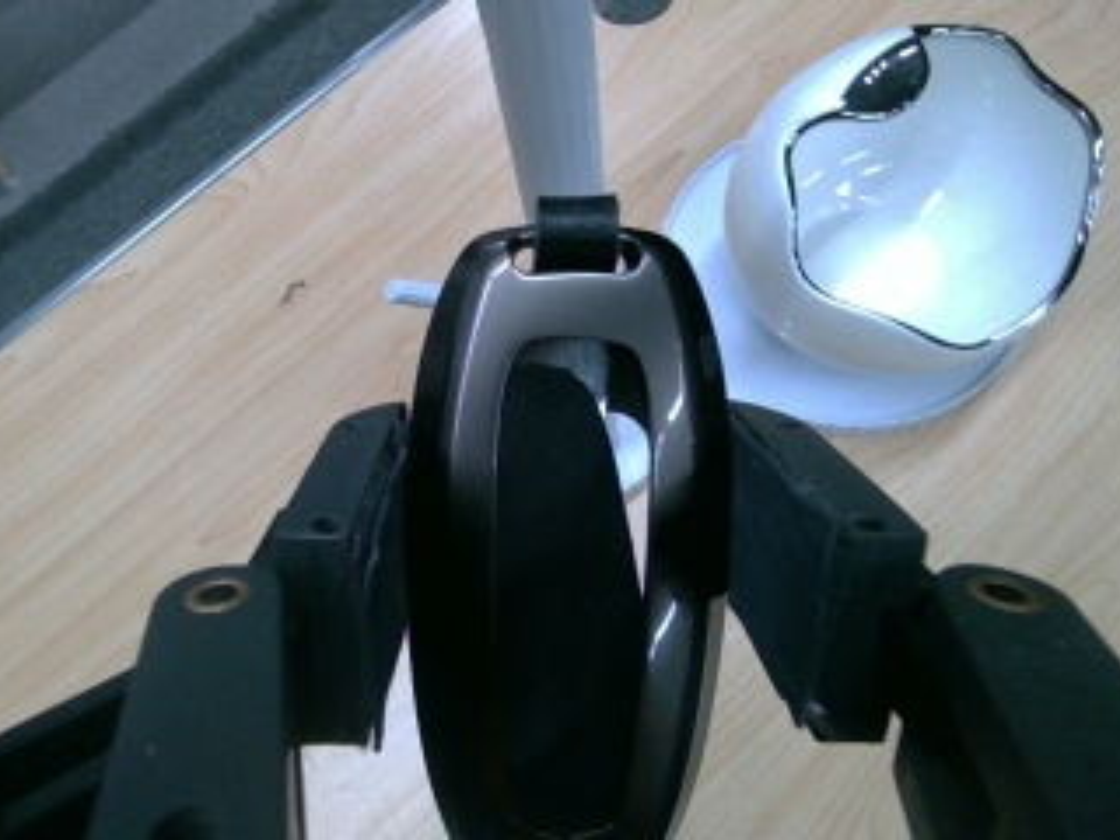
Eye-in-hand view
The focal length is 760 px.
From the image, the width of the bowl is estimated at 5.6 in.
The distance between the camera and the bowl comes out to 13.6 in.
